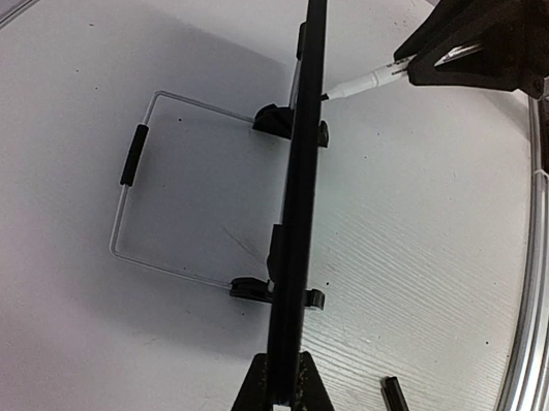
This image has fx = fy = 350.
The actual distance between the surface at x=461, y=196 and the surface at x=339, y=26 is close to 277 mm.
The depth of the surface at x=339, y=26 is 433 mm.
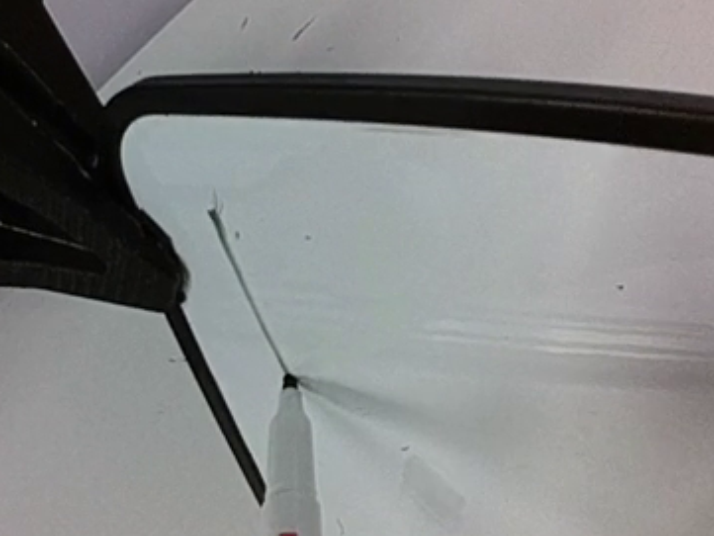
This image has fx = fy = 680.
The actual distance between the surface at x=529, y=313 and the surface at x=709, y=175 is close to 35 mm.
The depth of the surface at x=353, y=311 is 116 mm.
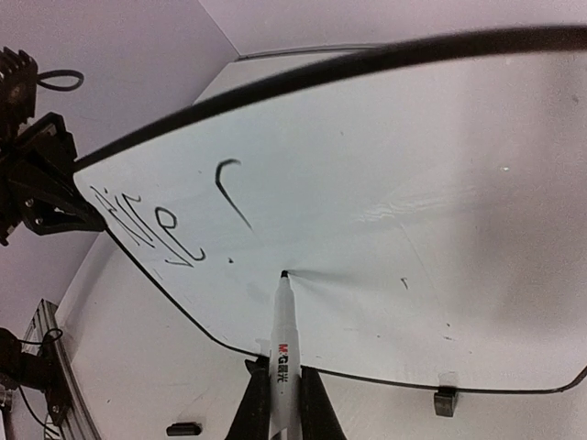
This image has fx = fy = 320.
The actual distance between the surface at x=373, y=176 and the surface at x=538, y=351 is close to 145 mm.
The depth of the surface at x=538, y=351 is 126 mm.
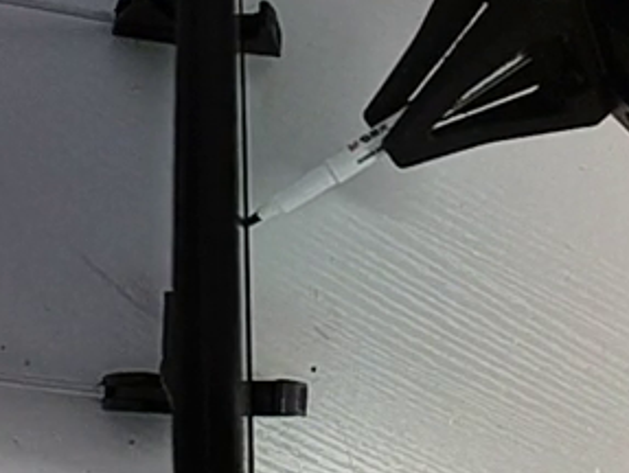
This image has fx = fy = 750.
The actual distance between the surface at x=134, y=259 and the surface at x=33, y=95 is close to 79 mm.
The depth of the surface at x=204, y=298 is 67 mm.
